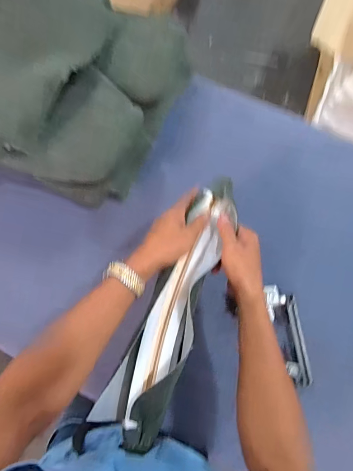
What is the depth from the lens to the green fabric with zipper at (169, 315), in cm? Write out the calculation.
Edges: (228, 179), (108, 424)
Real size across the line of sight ≈ 39.6 cm
Size in pixels = sqrt((228 - 108)^2 + (424 - 179)^2) = 273 px
Focal length ≈ 340 px
Distance = focal length * real size / size in pixels = 340 * 39.6 / 273 = 49.3 cm
